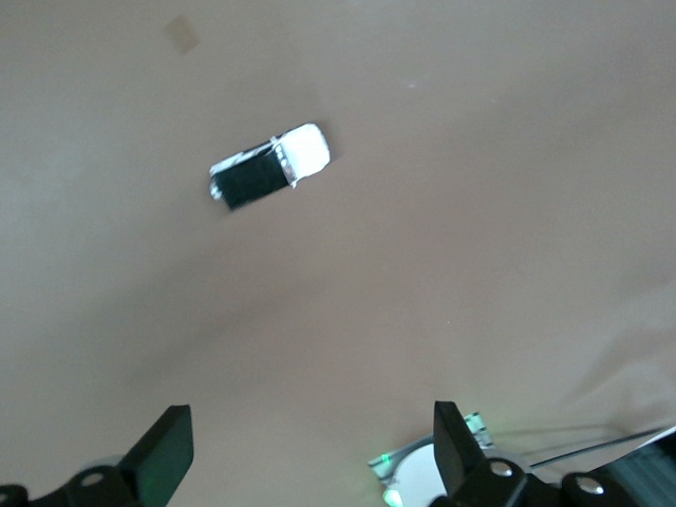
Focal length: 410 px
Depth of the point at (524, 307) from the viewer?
Approximately 0.592m.
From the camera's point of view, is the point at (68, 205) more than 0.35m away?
yes
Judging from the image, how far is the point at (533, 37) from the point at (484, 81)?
~0.070m
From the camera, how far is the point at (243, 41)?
Approximately 0.417m.
